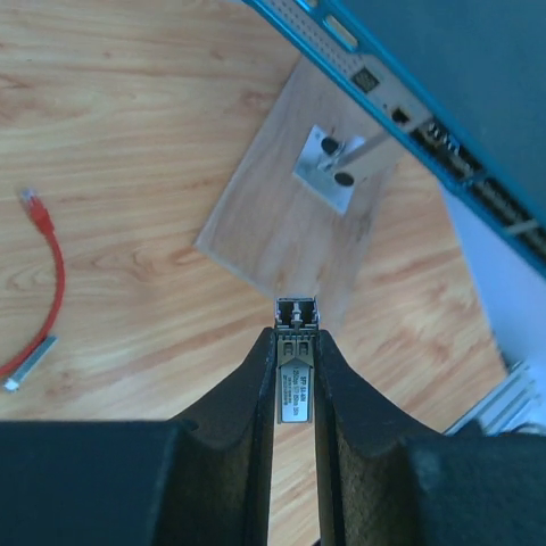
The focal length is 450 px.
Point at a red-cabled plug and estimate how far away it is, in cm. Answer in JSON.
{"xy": [34, 207], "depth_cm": 41.1}
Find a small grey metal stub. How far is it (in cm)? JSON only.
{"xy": [312, 170], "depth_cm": 62.6}
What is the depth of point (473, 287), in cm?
82.7
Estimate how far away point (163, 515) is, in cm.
3.4
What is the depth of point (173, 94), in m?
0.534
